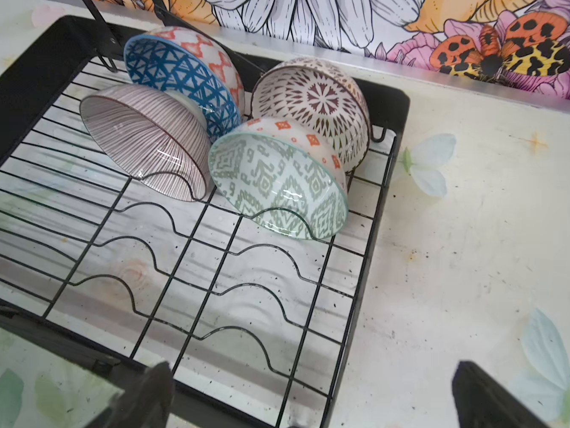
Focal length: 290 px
Of left or right, which half of the picture contains the blue bowl at x=170, y=55? Left.
Of two statements, 'the pink-striped bowl at x=156, y=147 is left of the centre' and 'the pink-striped bowl at x=156, y=147 is right of the centre', which is true, the second or the first? The first.
